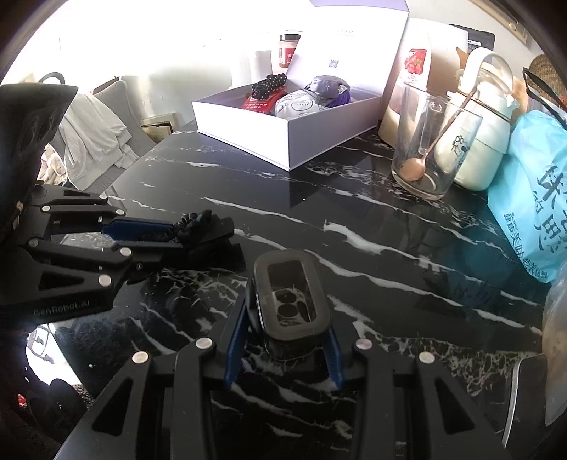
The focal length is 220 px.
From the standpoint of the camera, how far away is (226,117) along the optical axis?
243mm

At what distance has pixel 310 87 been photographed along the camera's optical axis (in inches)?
10.92

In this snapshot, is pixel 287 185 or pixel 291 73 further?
pixel 291 73

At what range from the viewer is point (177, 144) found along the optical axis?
0.305m

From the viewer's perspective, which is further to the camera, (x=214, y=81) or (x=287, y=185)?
(x=214, y=81)

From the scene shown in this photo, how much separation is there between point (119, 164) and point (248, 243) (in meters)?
0.889

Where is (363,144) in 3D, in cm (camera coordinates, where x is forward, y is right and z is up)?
(26.7, 11.5, 14.1)

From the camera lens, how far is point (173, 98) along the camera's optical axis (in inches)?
27.20

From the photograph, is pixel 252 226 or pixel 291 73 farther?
pixel 291 73

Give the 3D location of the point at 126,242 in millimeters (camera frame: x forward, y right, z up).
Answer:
(111, -97, 2)

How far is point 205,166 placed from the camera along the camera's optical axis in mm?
247

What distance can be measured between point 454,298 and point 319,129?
0.214 metres

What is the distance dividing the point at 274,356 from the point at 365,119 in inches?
12.90

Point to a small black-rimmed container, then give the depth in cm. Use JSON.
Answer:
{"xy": [291, 301], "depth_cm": 9.4}

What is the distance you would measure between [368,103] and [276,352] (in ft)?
1.076

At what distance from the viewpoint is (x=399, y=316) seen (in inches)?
4.92

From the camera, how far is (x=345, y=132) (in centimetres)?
25.7

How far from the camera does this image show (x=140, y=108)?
2.524 feet
